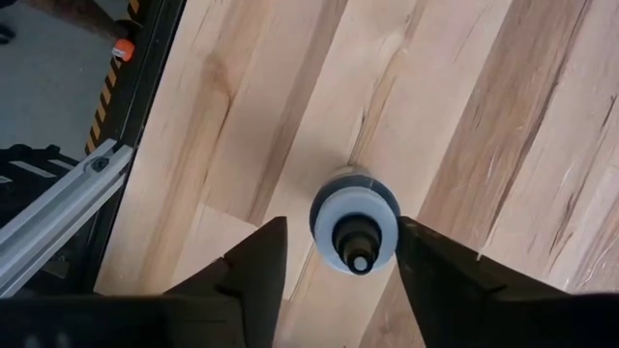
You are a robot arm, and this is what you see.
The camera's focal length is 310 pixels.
Point x=391, y=310 has a depth from the camera of 202 millimeters.
Between point x=486, y=146 and the lone food coloring bottle at pixel x=355, y=222, the one more in the foreground is the lone food coloring bottle at pixel x=355, y=222.
The camera is separated from point x=128, y=74 by 204 millimeters.
Taking depth into account, point x=431, y=180 and the lone food coloring bottle at pixel x=355, y=222 are 114 millimeters apart.
